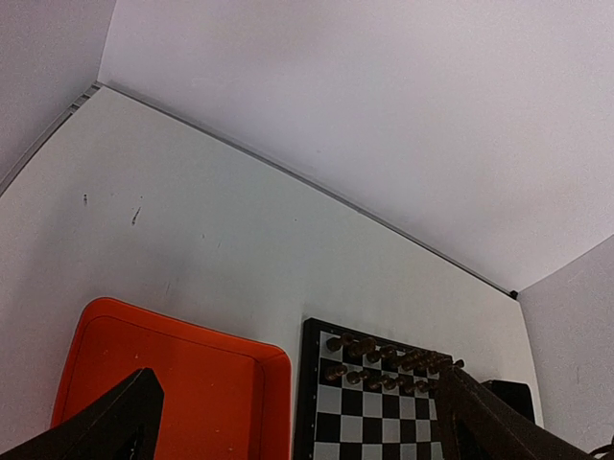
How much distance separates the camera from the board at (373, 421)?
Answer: around 33.0cm
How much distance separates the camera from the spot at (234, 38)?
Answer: around 38.0cm
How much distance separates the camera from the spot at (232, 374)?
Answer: around 29.7cm
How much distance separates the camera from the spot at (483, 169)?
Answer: around 50.8cm
